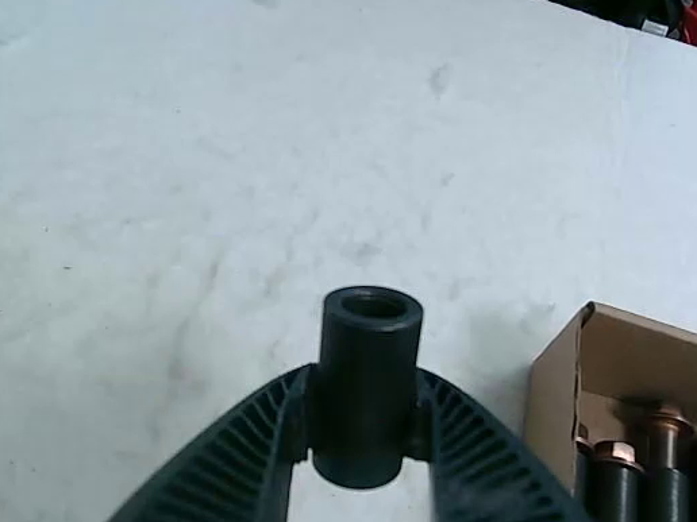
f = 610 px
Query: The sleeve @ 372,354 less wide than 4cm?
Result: Yep.
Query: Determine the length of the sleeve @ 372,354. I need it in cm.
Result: 4.2cm.
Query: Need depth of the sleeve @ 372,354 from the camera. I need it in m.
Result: 0.112m.
